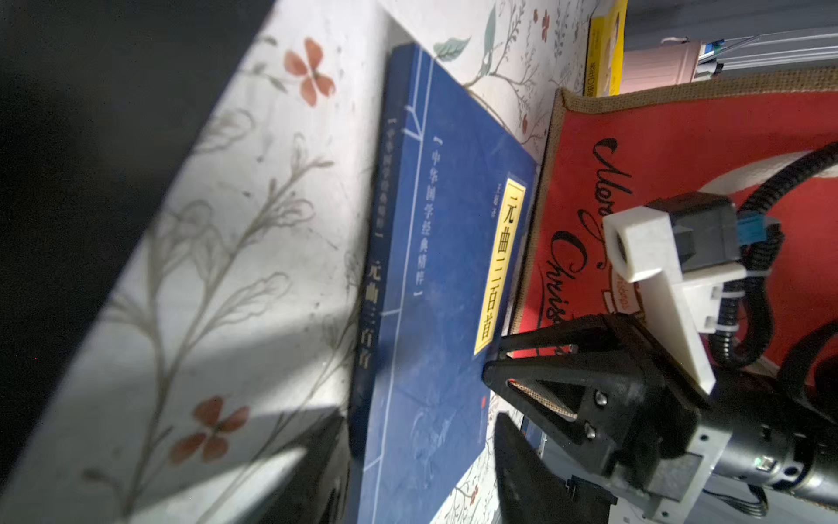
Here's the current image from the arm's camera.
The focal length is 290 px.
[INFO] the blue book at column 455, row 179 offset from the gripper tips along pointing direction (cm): 4.3
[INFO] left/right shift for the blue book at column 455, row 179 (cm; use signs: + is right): +1.3
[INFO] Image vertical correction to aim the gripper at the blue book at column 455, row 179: up
